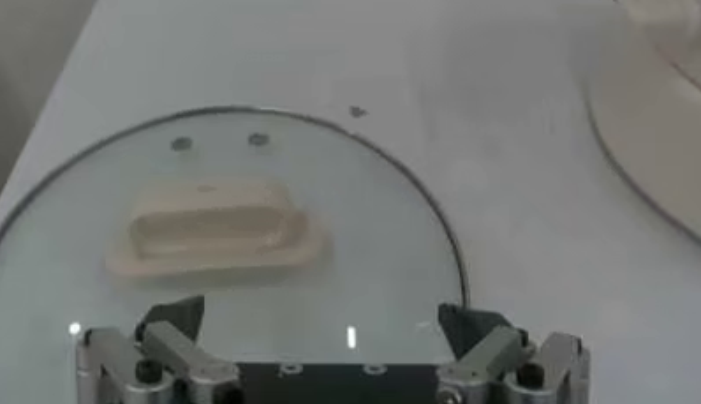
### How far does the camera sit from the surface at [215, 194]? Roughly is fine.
Estimated at 30 centimetres.

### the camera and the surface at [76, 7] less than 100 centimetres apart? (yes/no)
yes

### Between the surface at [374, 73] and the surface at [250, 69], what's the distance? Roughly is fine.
10 centimetres

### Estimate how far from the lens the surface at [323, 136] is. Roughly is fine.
Roughly 42 centimetres.

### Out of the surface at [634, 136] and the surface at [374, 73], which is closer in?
The surface at [634, 136] is nearer the lens.

